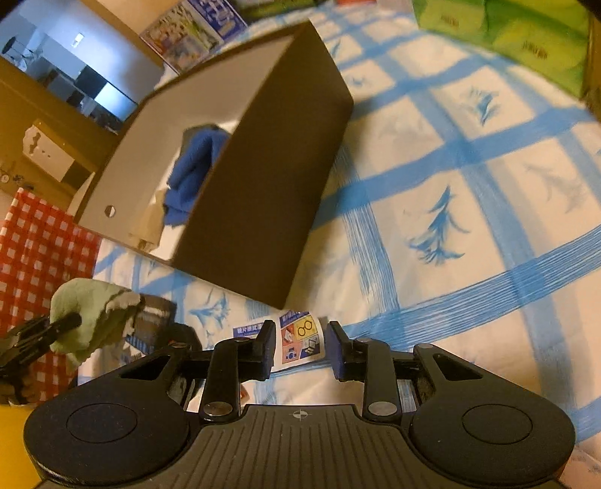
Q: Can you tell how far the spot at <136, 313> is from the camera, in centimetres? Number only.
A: 30.3
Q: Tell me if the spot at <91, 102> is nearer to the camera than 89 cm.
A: No
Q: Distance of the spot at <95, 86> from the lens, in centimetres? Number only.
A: 203.0
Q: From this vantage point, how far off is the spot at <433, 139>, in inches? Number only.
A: 8.5
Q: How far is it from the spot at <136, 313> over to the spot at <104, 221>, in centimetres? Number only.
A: 17.9
